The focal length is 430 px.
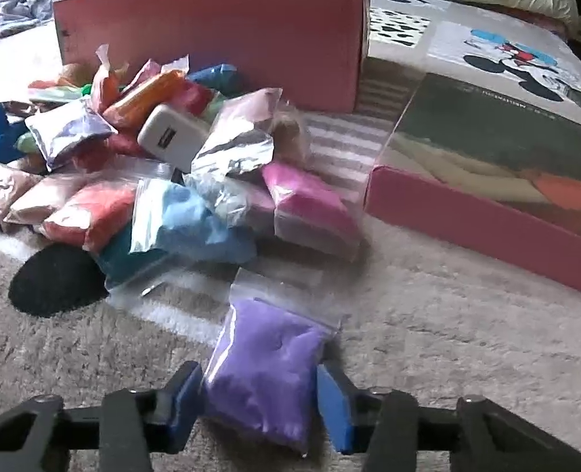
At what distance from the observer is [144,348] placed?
0.558 feet

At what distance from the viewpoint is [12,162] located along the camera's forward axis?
260 mm

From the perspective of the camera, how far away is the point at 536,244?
7.81 inches

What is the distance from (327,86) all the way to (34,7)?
872 mm

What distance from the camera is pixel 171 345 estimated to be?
0.562 feet

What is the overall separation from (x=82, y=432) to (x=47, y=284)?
13.9 cm

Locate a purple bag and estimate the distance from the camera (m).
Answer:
(264, 368), 0.134 m

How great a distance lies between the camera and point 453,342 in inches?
6.81

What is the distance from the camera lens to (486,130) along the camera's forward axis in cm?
26.9

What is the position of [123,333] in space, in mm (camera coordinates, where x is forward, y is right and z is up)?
(175, -73, -42)

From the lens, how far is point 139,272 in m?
0.195

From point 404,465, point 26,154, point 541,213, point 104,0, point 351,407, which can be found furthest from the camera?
point 104,0

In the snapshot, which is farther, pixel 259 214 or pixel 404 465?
pixel 259 214

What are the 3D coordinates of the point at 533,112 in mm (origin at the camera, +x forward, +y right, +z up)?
(316, 210, 110)

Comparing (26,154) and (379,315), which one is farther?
(26,154)

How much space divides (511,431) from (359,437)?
3.5 centimetres

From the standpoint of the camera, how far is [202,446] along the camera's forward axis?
13.8 centimetres

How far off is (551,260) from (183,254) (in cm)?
19.2
